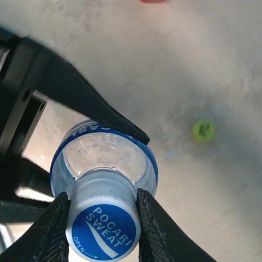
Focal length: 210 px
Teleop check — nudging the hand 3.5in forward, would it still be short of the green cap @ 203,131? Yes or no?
yes
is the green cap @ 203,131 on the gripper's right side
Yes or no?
yes
